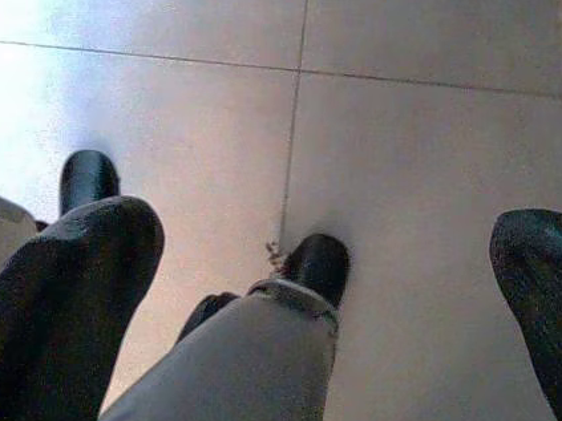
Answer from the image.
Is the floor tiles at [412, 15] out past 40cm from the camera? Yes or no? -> Yes.
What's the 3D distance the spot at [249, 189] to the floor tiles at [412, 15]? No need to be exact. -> 29cm.
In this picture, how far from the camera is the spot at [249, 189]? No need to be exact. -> 64cm.
